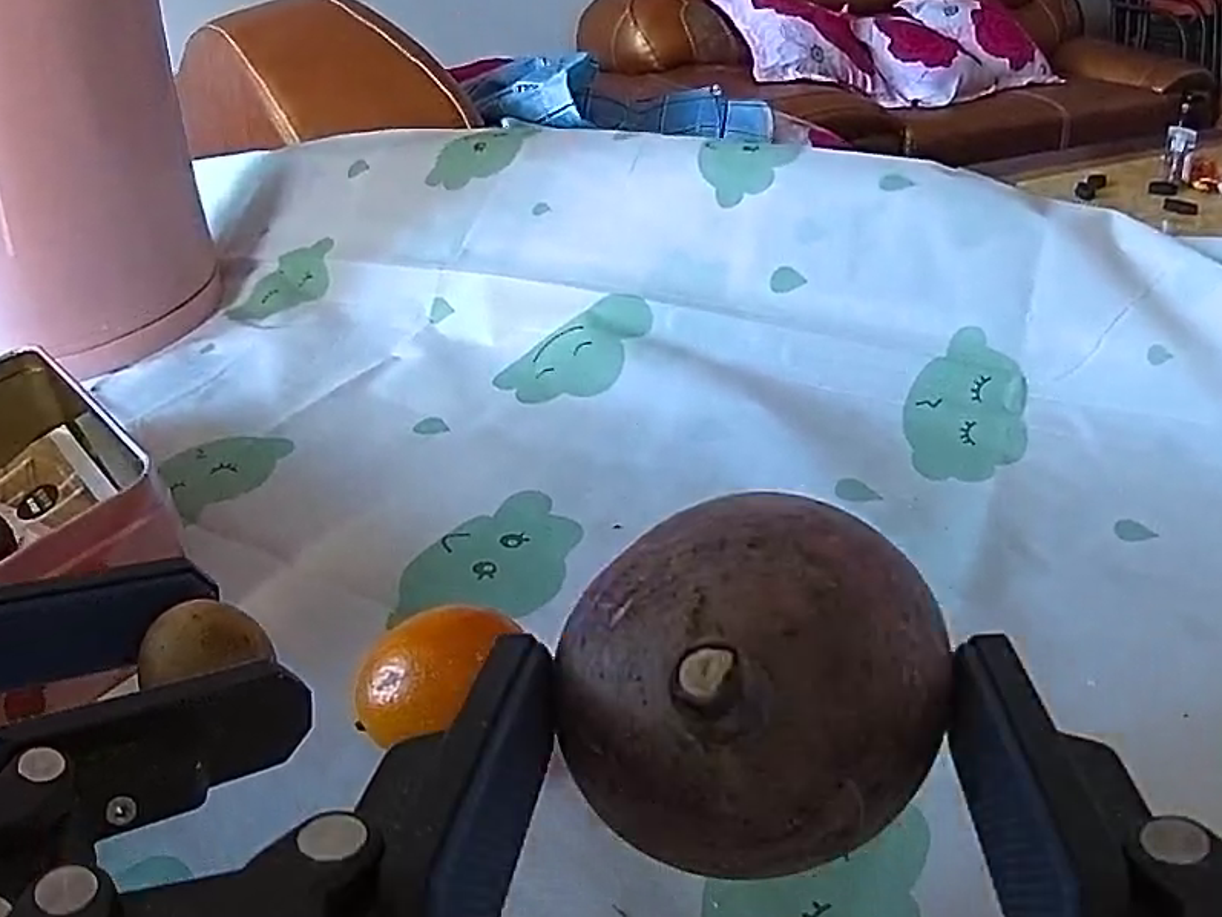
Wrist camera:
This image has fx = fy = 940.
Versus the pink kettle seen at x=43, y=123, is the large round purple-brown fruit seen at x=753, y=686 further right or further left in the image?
Right.
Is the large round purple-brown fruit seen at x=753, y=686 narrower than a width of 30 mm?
No.
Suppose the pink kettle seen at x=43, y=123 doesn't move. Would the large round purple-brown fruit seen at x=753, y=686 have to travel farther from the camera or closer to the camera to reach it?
Farther.
